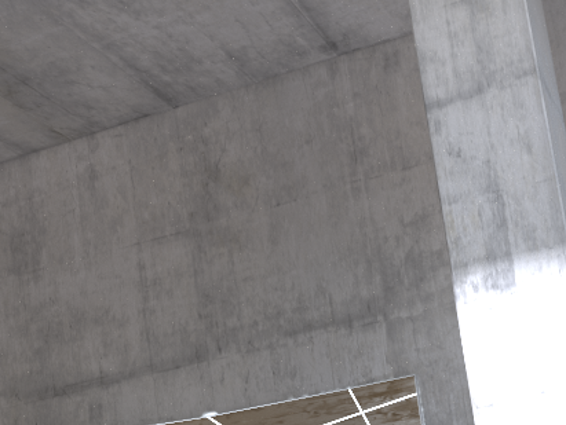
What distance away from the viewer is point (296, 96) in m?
8.55

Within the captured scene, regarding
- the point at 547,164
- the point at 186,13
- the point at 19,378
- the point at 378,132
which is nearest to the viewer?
the point at 547,164

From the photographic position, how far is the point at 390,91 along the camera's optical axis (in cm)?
828

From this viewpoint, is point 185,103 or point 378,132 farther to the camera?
point 185,103

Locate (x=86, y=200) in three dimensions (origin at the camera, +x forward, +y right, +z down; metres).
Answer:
(9.00, -1.45, -0.08)

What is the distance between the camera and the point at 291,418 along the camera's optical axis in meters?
7.86

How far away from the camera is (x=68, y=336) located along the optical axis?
875cm

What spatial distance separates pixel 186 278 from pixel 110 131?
134 centimetres

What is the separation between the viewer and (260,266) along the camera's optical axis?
8.30 metres

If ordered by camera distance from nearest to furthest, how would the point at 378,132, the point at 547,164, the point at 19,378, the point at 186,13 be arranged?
the point at 547,164
the point at 186,13
the point at 378,132
the point at 19,378

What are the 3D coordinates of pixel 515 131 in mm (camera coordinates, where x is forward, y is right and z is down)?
(4227, 791, -268)

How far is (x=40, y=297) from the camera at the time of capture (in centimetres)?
892

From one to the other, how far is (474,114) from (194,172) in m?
4.58

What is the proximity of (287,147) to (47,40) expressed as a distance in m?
1.76

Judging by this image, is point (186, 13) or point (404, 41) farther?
point (404, 41)

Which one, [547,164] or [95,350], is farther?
[95,350]

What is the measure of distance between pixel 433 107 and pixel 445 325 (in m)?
3.51

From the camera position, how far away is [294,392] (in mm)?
7942

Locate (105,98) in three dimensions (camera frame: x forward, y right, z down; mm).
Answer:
(8627, -1239, -779)

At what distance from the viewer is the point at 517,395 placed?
13.0ft

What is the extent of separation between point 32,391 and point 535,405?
5.54 metres

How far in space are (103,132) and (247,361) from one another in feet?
7.02

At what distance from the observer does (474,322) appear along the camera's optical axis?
13.4 feet
